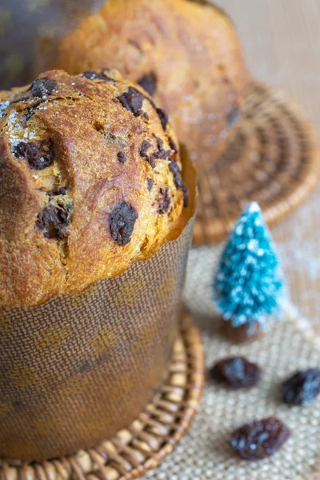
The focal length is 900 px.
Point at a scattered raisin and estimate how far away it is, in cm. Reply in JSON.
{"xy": [259, 438], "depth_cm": 24.9}
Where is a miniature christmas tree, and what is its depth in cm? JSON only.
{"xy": [249, 273], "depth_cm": 26.7}
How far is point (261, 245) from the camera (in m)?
0.264
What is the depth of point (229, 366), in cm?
26.9
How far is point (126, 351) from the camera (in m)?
0.235
